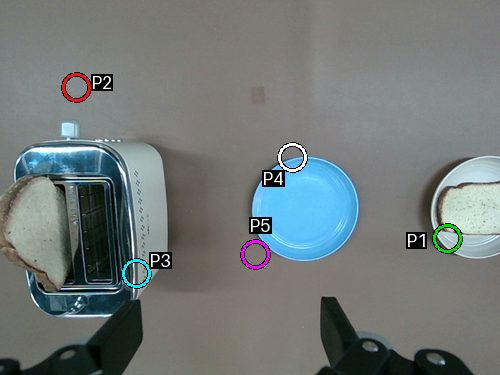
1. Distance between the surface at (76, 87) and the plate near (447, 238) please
roughly 0.754 meters
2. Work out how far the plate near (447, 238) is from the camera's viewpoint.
Looks like 0.584 meters.
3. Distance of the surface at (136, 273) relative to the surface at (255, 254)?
~0.245 meters
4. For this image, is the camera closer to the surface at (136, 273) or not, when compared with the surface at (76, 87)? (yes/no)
yes
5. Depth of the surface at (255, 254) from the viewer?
Depth: 0.600 meters.
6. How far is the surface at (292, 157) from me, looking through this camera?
The camera is 0.570 meters from the surface at (292, 157).
